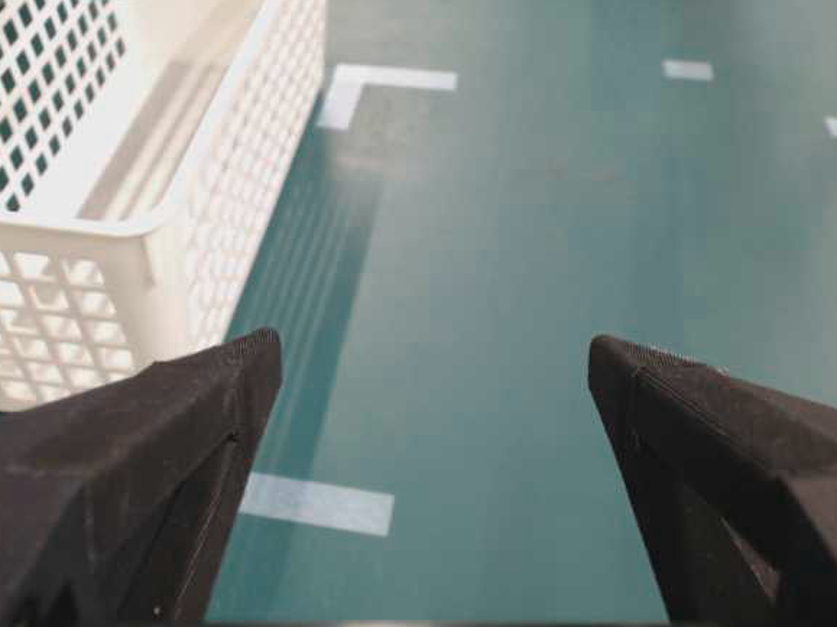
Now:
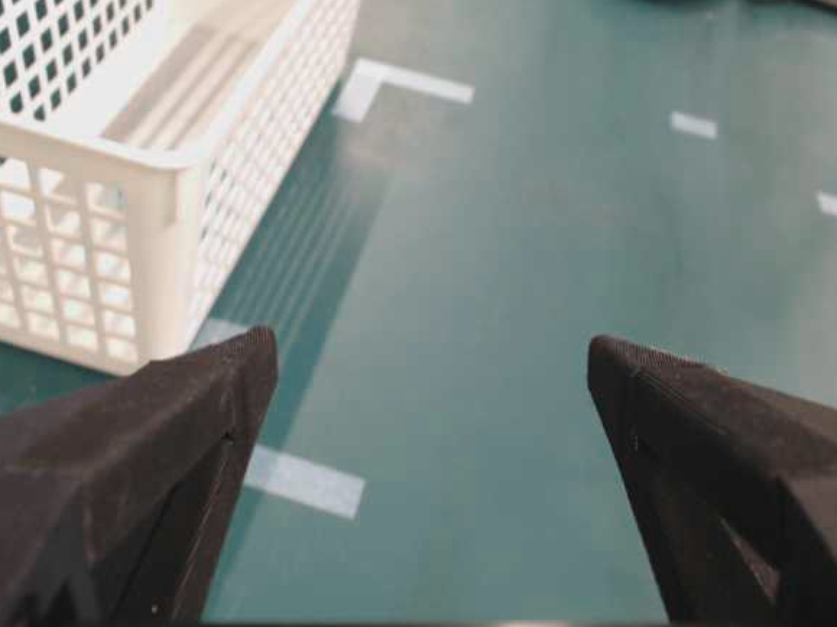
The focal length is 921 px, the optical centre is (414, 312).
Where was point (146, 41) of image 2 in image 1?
[125, 86]
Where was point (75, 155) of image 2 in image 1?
[45, 236]
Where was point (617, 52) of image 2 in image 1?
[600, 8]
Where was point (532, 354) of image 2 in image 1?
[547, 339]
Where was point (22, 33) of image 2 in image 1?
out of view
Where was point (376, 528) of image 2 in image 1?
[410, 542]
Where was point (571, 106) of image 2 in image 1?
[558, 74]
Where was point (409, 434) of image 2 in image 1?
[432, 441]
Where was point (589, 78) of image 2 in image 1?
[573, 41]
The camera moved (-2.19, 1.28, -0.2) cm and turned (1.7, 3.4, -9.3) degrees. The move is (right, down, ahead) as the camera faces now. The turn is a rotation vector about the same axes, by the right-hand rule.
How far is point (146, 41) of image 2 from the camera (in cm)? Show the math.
In image 1: (125, 86)
Lens distortion: small
With the camera's turn undone = (125, 86) rotated by (-1.7, -3.4, 9.3) degrees = (105, 62)
Shift in x = 105 - 146 = -41 px
Pixels from centre = 105 - 414 = -309 px
Depth = (focal length · move right - pixels from centre · move ahead) / shift = (921 · (-2.19) - (-309) · (-0.2)) / (-41) = (-2016.99 - 61.8) / (-41) = -2078.79 / (-41) = 50.7 cm
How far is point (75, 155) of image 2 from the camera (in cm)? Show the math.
In image 1: (45, 236)
Lens distortion: small
With the camera's turn undone = (45, 236) rotated by (-1.7, -3.4, 9.3) degrees = (-3, 197)
Shift in x = -3 - 75 = -78 px
Pixels from centre = -3 - 414 = -417 px
Depth = (focal length · move right - pixels from centre · move ahead) / shift = (921 · (-2.19) - (-417) · (-0.2)) / (-78) = (-2016.99 - 83.4) / (-78) = -2100.39 / (-78) = 26.9 cm
